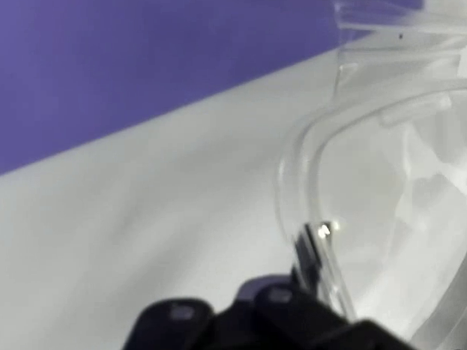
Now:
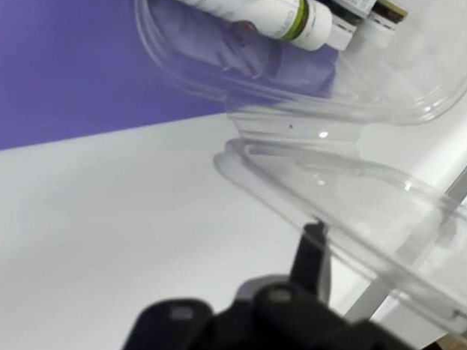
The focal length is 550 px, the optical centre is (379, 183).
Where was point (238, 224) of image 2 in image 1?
[347, 191]
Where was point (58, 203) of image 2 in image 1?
[162, 198]
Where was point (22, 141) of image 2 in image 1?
[112, 120]
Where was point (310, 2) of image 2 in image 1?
out of view
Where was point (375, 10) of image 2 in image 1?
out of view
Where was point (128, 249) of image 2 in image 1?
[241, 243]
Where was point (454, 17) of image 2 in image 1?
out of view
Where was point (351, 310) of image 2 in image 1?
[459, 273]
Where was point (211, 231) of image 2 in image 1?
[321, 206]
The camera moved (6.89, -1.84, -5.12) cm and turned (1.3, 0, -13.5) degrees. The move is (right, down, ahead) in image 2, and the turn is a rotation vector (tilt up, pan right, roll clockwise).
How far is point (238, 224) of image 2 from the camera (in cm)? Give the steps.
Same point in image 1: (347, 191)
Lens distortion: small
With the camera's turn undone = (347, 191) rotated by (-1.3, 0, 13.5) degrees = (345, 196)
Parallax in x = 345 − 238 = 107 px
Pixels from centre = 345 − 379 = -34 px
Depth = (focal length × move right − pixels from centre × move ahead) ÷ parallax = (550 × 6.89 − (-34) × (-5.12)) ÷ 107 = (3789.5 − 174.08) ÷ 107 = 3615.42 ÷ 107 = 33.8 cm
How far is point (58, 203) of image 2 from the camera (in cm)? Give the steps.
Same point in image 1: (162, 198)
Lens distortion: small
With the camera's turn undone = (162, 198) rotated by (-1.3, 0, 13.5) degrees = (163, 159)
Parallax in x = 163 − 58 = 105 px
Pixels from centre = 163 − 379 = -216 px
Depth = (focal length × move right − pixels from centre × move ahead) ÷ parallax = (550 × 6.89 − (-216) × (-5.12)) ÷ 105 = (3789.5 − 1105.92) ÷ 105 = 2683.58 ÷ 105 = 25.6 cm
